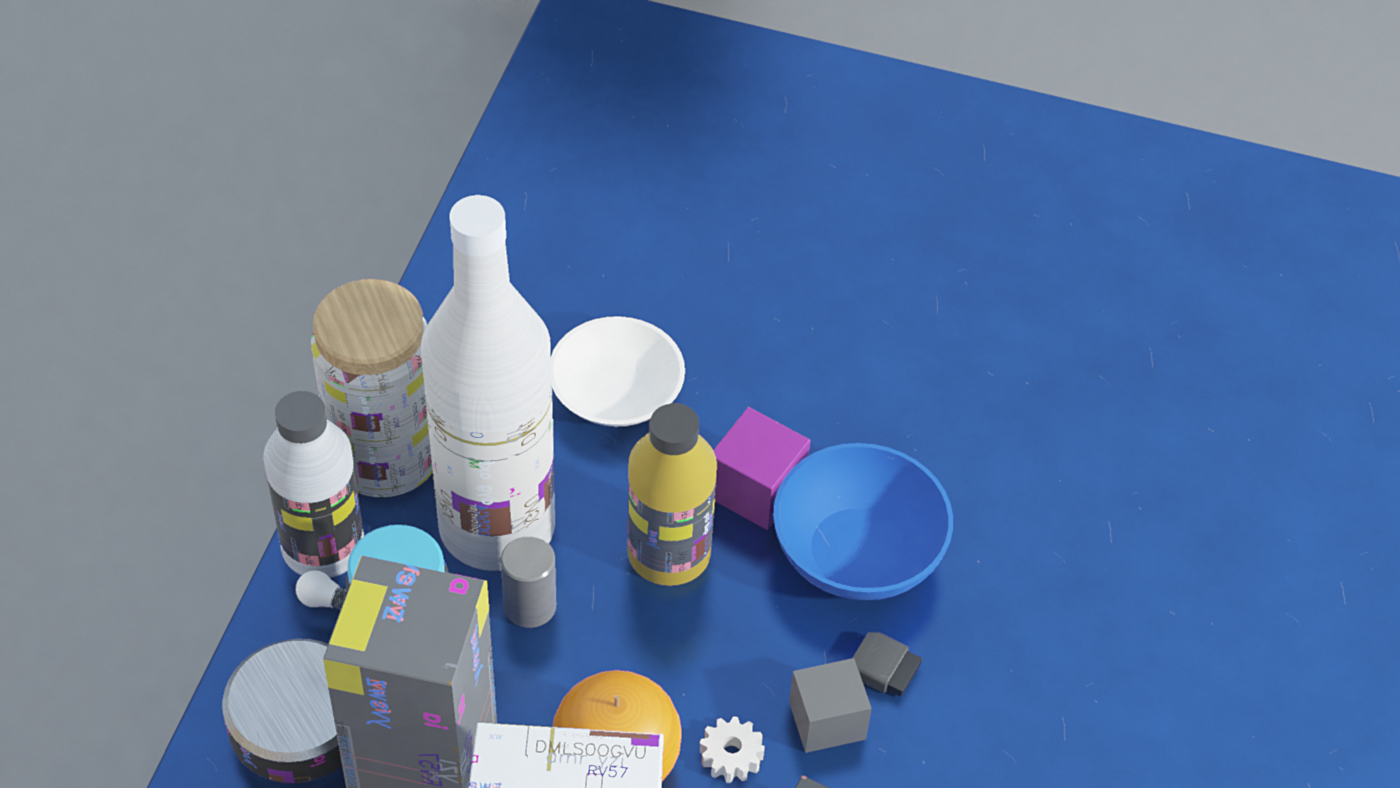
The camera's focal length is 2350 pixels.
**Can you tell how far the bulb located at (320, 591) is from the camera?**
Roughly 4.8 feet

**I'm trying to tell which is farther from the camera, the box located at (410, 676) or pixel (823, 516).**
Pixel (823, 516)

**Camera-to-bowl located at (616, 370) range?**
Roughly 5.3 feet

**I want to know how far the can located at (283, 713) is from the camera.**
Roughly 4.6 feet

